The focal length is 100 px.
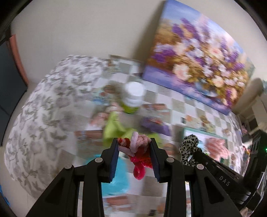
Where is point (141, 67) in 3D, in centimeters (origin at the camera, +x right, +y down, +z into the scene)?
(4.0, -21.7, 43.6)

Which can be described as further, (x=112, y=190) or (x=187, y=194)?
(x=187, y=194)

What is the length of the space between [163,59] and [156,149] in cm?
37.2

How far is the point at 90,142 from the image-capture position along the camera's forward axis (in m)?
0.265

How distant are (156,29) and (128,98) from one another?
354mm

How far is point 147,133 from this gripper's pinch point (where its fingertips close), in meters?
0.187

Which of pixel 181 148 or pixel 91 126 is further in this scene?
pixel 91 126

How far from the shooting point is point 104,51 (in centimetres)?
45.0

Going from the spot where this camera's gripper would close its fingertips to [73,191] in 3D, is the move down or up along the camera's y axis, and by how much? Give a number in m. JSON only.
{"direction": "down", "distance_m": 0.019}

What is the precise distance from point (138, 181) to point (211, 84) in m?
0.497

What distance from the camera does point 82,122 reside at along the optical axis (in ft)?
0.942

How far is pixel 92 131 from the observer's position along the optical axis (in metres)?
0.282

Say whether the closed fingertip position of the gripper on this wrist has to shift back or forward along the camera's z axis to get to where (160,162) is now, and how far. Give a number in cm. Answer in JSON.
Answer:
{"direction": "back", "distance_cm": 5.4}

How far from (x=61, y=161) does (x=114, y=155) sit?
0.242 metres

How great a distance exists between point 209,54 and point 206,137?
0.348 m

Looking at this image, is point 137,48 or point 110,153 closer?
point 110,153

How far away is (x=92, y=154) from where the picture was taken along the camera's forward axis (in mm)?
249

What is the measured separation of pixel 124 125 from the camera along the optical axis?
1.013 ft

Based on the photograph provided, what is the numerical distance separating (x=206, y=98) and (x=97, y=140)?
1.705 feet

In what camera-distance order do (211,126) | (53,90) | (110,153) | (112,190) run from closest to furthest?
(110,153) < (112,190) < (53,90) < (211,126)

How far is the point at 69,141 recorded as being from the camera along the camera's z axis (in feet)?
0.820

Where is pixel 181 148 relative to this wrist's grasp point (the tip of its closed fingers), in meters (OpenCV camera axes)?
(0.094, 0.030, 0.043)

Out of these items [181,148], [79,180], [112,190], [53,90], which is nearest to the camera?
[79,180]

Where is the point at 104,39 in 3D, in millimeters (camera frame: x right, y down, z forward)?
(-142, -376, 397)

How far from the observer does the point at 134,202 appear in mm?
201

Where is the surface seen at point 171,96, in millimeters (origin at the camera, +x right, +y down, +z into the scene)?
(163, -77, 410)

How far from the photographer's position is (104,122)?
276mm
